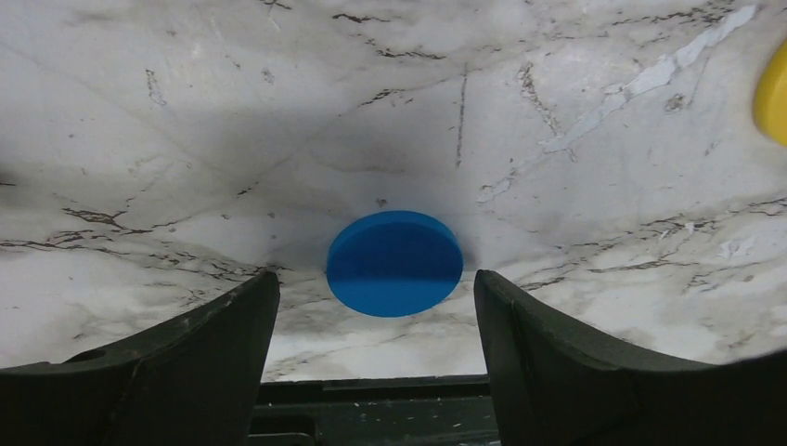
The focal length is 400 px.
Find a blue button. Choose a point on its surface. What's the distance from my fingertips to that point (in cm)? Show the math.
Where the fingertips would meet: at (377, 278), depth: about 14.9 cm
Blue button: at (394, 253), depth: about 14.2 cm
Forward = object depth - fingertip depth = 14.2 - 14.9 = -0.7 cm
Right of the fingertips: about 0.6 cm
Down from the fingertips: about -1.0 cm
Straight-line distance = sqrt(forward^2 + right^2 + down^2) = sqrt((-0.7)^2 + 0.6^2 + (-1.0)^2) = 1.4 cm
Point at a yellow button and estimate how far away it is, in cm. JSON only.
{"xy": [763, 113], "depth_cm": 12.1}
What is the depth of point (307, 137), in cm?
11.7
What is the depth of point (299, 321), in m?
0.17
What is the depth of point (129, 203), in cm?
12.5
